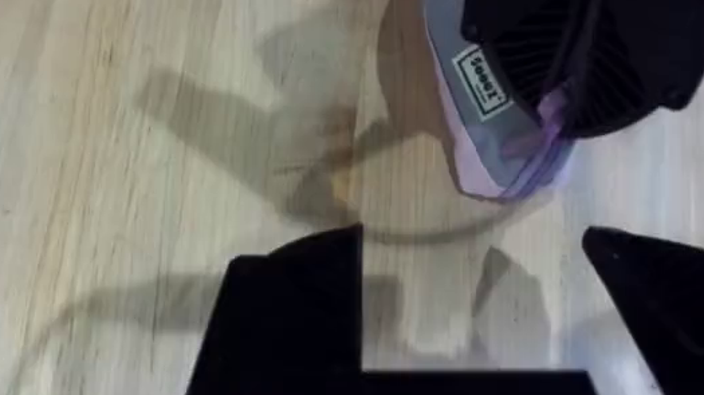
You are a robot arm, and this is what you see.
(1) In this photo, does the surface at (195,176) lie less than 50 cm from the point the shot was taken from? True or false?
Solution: True
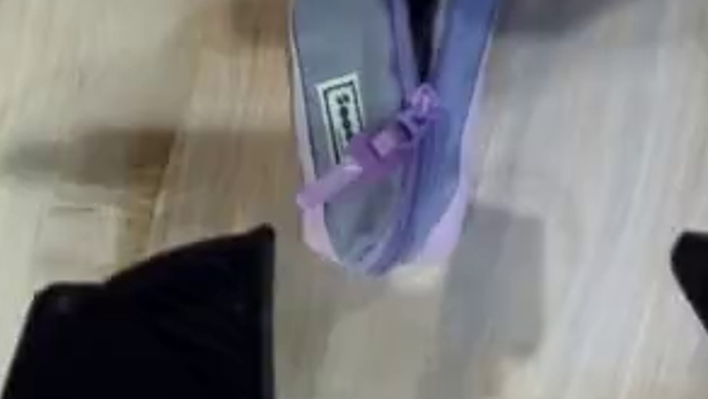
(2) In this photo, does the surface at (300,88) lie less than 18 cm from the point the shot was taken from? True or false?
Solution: False
